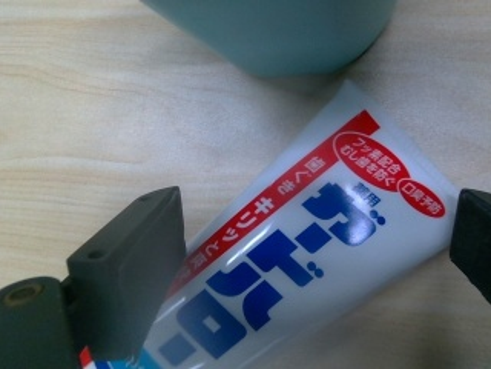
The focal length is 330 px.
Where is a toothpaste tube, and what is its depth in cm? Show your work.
Pixel: (341, 219)
Edges: (227, 207), (339, 315)
Apparent span = sqrt((339 - 227)^2 + (315 - 207)^2) = 156 px
Actual span ≈ 4.7 cm
Distance = focal length * actual span / apparent span = 330 * 4.7 / 156 = 9.9 cm
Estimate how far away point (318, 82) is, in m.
0.121
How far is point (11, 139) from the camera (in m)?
0.149
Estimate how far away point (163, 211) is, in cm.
8.2
